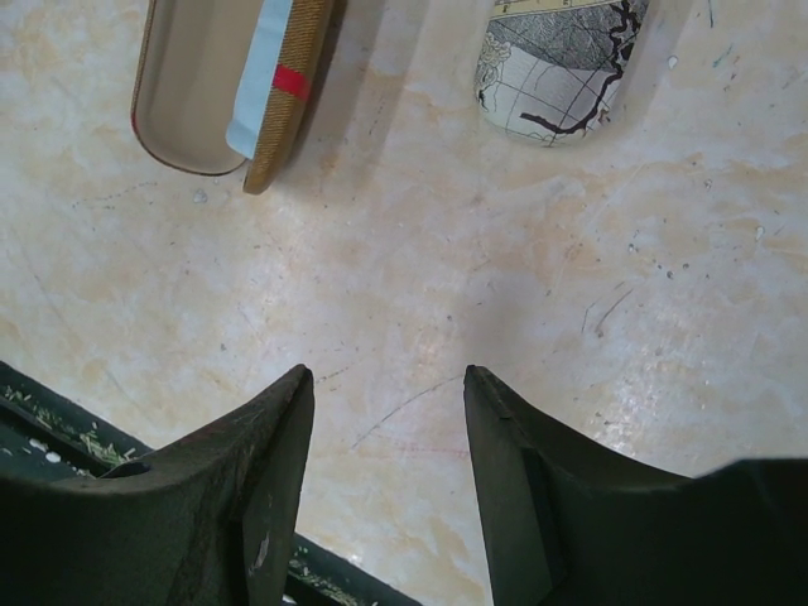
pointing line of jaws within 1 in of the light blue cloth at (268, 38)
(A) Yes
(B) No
B

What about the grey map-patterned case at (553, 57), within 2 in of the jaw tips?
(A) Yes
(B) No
B

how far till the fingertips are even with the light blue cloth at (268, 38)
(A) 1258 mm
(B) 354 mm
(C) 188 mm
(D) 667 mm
C

